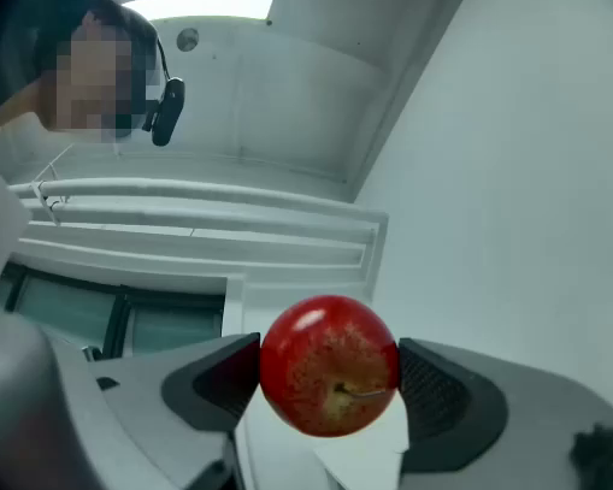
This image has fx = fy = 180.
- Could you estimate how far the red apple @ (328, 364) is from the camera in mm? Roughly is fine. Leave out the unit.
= 67
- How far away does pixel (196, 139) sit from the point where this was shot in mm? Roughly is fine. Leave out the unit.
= 1651
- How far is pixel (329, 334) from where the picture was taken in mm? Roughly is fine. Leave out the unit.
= 69
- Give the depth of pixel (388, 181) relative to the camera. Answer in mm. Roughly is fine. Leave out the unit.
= 1180
